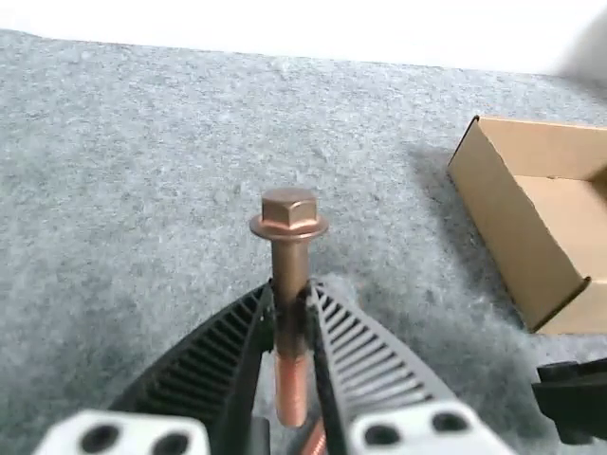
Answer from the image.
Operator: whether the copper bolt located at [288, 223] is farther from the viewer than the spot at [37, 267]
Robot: no
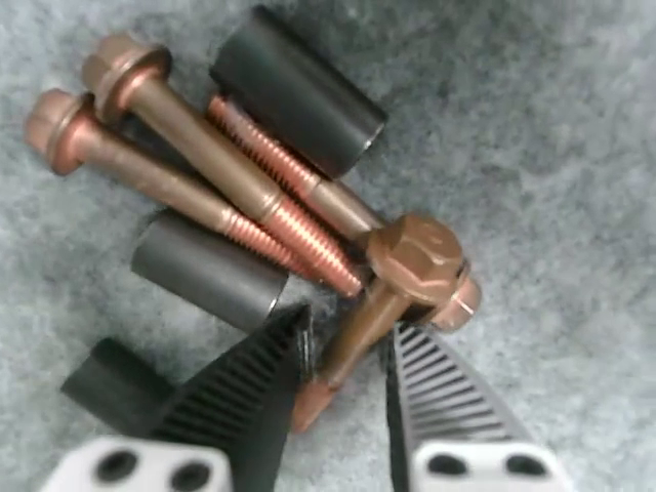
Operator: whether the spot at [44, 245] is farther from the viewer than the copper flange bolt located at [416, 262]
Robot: yes
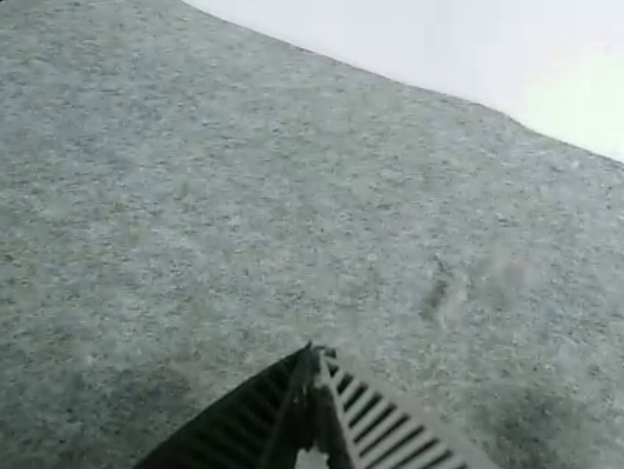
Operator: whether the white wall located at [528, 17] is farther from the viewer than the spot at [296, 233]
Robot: yes
